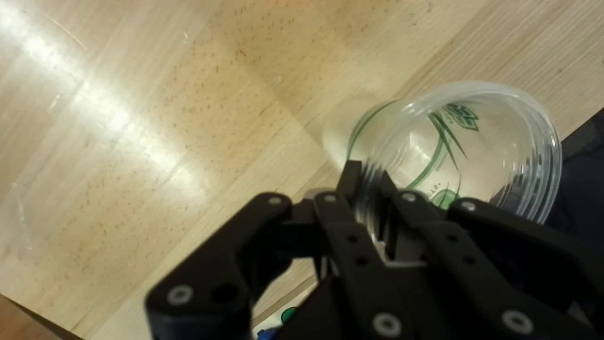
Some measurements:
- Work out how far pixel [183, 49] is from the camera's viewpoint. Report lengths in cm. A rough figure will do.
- 24 cm from the camera.
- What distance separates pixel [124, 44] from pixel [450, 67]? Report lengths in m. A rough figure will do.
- approx 0.23 m
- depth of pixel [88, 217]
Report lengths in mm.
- Pixel [88, 217] sits about 286 mm away.
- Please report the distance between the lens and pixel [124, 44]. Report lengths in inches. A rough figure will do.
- About 10 in from the camera.
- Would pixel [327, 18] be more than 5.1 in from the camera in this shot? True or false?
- True
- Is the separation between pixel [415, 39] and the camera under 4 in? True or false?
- False
